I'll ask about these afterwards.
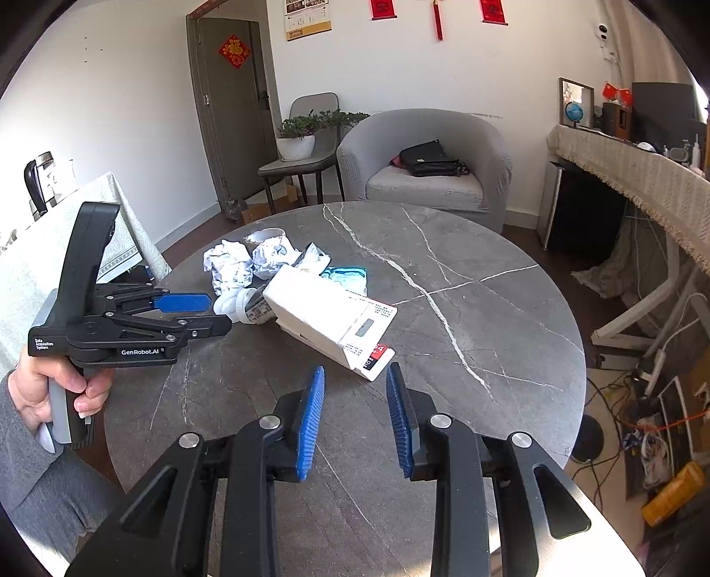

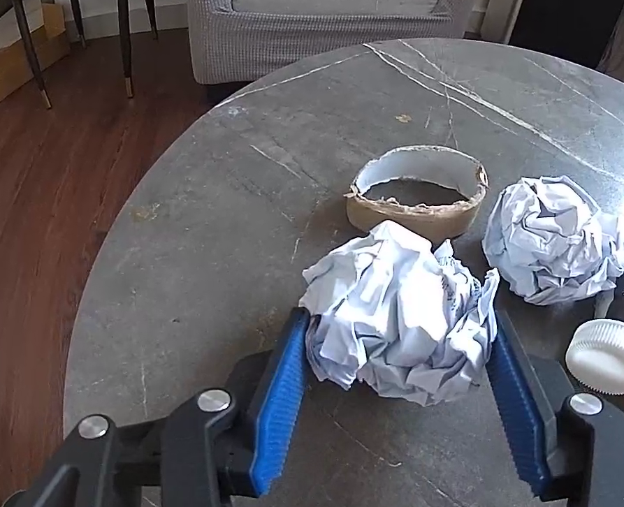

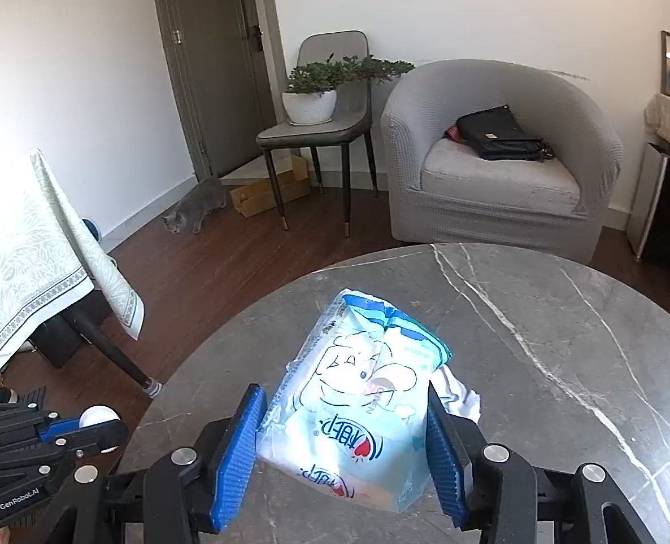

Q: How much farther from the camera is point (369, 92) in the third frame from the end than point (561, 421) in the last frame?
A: 1097mm
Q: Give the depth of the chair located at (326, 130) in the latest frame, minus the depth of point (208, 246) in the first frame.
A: 828mm
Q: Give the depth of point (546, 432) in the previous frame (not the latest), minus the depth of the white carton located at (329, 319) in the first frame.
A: -79mm
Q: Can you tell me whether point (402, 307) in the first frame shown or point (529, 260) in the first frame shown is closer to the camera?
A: point (402, 307) in the first frame shown
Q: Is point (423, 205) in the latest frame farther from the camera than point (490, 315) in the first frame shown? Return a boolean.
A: true
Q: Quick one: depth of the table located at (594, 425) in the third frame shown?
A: 157mm
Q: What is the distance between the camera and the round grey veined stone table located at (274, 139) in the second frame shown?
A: 204mm
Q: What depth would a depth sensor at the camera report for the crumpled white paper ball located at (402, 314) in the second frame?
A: 107mm
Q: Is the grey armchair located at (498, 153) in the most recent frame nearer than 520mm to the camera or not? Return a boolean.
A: false
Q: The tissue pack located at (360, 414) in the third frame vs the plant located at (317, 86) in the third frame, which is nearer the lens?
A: the tissue pack
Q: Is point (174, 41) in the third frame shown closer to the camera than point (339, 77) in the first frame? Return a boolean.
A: false
